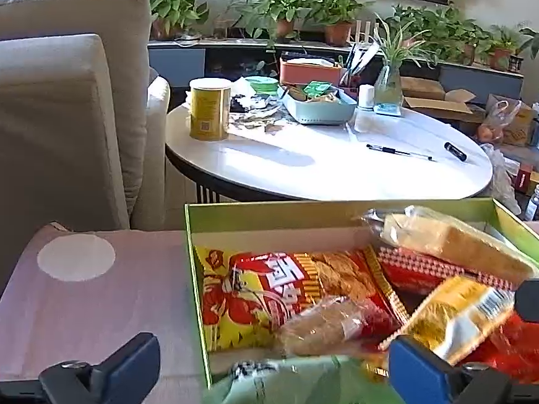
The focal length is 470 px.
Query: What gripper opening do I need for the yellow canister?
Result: Roughly 8.0 centimeters
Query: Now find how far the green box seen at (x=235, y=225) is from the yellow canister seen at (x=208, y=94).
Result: Roughly 62.3 centimeters
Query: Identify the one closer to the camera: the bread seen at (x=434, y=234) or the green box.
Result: The bread
